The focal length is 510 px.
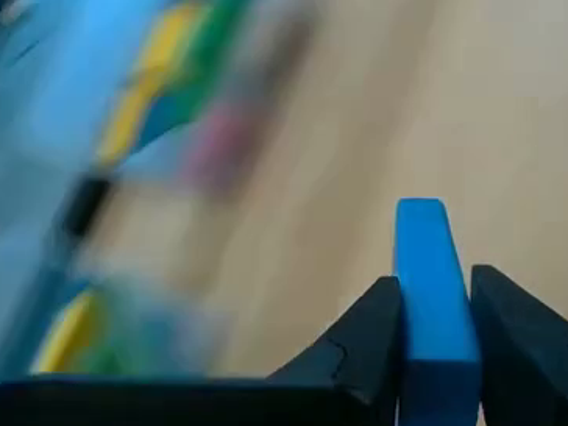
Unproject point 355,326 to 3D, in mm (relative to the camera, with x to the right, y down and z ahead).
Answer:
(11, 17, 74)

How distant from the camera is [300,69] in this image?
0.37 metres

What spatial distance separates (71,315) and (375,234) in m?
0.21

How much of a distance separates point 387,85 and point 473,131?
7.2 centimetres

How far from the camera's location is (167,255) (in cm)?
38.2

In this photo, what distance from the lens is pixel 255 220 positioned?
0.35m

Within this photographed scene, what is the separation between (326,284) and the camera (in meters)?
0.30

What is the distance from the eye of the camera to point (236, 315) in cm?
33.2

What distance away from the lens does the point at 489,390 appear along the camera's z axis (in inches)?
3.13

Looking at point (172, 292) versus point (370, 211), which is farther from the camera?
point (172, 292)

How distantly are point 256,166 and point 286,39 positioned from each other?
10.4 cm

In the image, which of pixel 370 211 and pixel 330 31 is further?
pixel 330 31

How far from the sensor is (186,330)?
35.0 cm

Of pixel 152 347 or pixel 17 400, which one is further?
pixel 152 347

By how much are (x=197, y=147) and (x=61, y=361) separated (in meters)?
0.16

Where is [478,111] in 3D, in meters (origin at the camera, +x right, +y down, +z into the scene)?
(0.116, -0.061, 0.286)

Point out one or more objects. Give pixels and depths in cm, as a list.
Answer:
- long blue block [434,314]: 8.9 cm

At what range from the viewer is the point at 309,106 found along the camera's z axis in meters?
0.36
